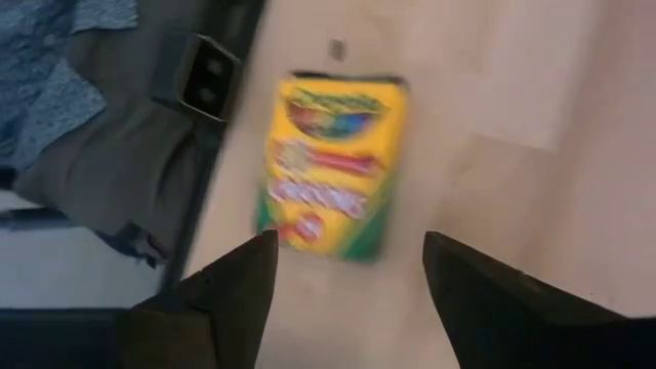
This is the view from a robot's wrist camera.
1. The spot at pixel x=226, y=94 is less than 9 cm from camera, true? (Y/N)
N.
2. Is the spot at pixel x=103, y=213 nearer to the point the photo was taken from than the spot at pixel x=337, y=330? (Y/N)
N.
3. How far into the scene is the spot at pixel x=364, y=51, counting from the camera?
21.0 cm from the camera.
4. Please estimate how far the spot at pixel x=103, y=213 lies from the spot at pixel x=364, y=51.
Somewhere around 49.2 cm.
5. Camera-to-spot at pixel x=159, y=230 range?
48.8 cm, roughly.
